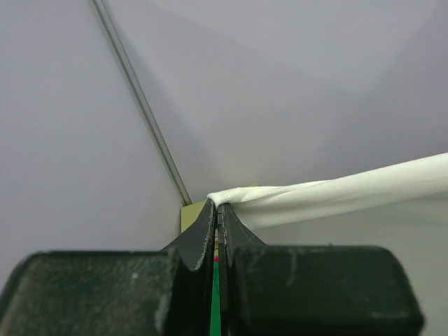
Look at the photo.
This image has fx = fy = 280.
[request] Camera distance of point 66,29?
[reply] roughly 58.9 centimetres
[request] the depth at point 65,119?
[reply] roughly 51.0 centimetres
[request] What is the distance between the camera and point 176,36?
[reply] roughly 76.0 centimetres
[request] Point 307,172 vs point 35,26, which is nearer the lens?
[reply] point 35,26
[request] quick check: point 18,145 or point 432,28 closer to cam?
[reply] point 18,145
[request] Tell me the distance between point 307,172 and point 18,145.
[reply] roughly 79.1 centimetres
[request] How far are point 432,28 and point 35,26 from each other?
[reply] roughly 94.6 centimetres
